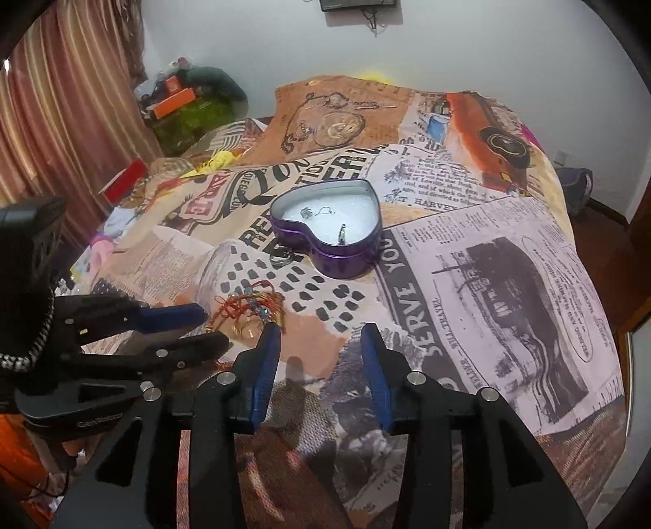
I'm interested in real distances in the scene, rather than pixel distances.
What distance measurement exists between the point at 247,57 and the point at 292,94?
110.4 centimetres

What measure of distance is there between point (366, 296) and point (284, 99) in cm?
69.3

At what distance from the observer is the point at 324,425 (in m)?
0.104

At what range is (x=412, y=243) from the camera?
21.0 cm

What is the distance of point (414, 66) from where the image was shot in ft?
3.069

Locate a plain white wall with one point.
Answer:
[468, 45]

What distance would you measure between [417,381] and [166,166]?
114.7 cm

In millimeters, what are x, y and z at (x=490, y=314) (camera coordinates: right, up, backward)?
(125, -33, -148)

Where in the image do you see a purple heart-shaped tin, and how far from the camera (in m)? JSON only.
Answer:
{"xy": [330, 228], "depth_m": 0.206}

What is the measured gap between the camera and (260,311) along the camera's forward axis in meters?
0.178

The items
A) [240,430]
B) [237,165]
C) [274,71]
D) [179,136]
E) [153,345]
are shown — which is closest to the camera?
[240,430]

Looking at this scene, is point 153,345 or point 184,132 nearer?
point 153,345

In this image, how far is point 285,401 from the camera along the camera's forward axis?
0.396ft

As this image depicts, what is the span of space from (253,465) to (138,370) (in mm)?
73

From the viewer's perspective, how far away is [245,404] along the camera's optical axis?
0.223 feet

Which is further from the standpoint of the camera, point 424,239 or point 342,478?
point 424,239

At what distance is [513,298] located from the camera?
14.9 cm

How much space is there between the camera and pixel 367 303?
176 mm

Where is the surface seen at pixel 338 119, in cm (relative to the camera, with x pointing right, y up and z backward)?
(5.4, 37.4, -55.1)
